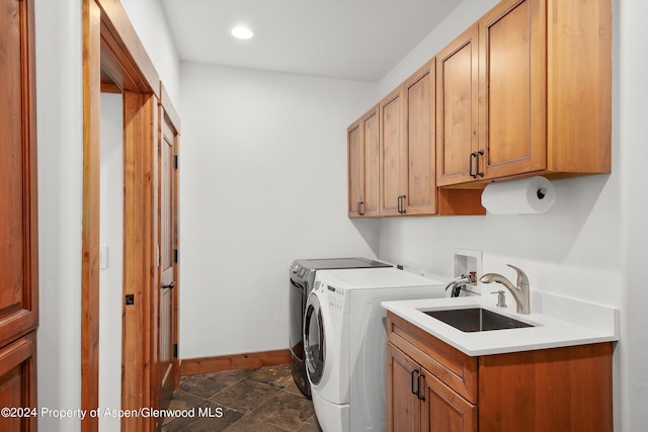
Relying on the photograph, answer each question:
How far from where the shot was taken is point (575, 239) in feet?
5.10

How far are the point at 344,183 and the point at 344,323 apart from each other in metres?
1.75

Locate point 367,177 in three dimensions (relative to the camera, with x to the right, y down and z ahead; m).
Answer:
(0.36, -0.32, 3.09)

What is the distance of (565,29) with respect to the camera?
1.34 metres

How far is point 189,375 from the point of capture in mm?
3123

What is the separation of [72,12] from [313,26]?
1.90 meters

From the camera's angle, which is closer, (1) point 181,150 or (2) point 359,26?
(2) point 359,26

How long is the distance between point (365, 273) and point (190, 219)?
5.17 feet

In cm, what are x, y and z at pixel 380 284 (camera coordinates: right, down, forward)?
(34, 41, 223)

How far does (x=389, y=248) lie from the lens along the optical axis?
11.3ft

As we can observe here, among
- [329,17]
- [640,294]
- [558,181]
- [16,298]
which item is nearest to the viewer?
[16,298]

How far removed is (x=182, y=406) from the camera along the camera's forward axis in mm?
2609

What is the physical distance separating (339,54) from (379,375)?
2.44 metres

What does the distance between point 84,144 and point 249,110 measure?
2381 mm

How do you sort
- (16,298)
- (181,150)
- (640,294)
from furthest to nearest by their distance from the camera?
(181,150) → (640,294) → (16,298)

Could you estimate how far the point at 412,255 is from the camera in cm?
300

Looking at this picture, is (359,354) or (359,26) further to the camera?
(359,26)

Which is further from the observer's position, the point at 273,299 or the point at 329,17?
the point at 273,299

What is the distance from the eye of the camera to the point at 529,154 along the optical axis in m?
1.41

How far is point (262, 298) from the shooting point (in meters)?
3.35

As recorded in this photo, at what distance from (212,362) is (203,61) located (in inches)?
102

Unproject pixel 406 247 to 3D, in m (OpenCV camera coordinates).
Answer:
(0.69, 0.26, 3.11)

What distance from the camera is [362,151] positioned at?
10.4ft
